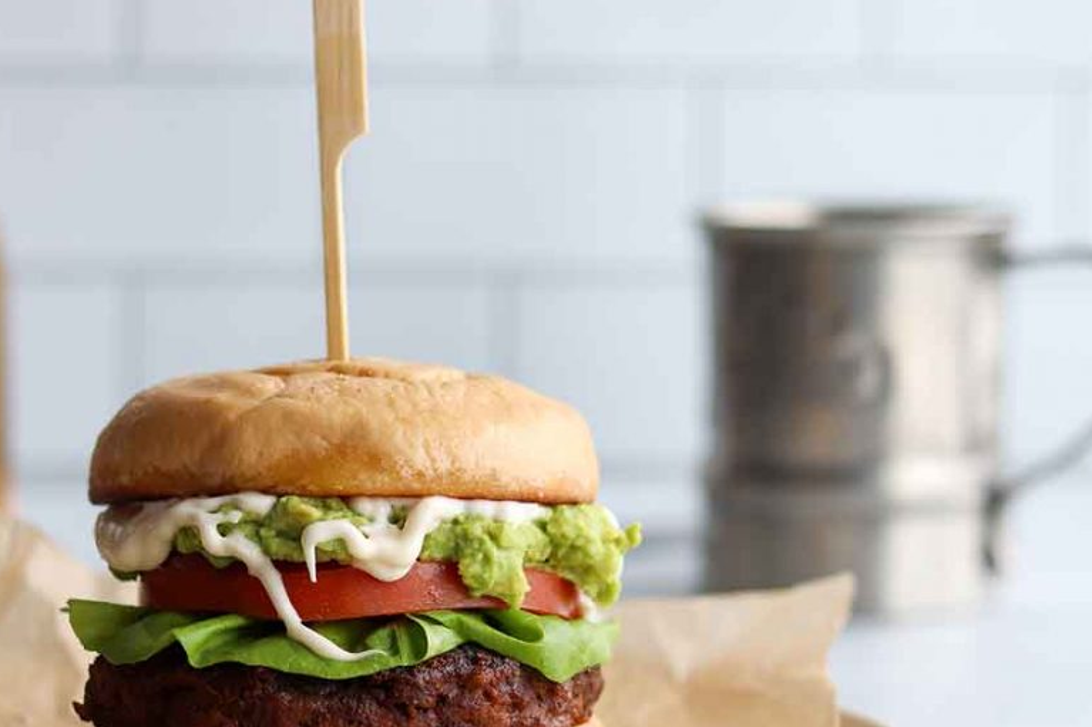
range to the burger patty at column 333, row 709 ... 25.6 inches.
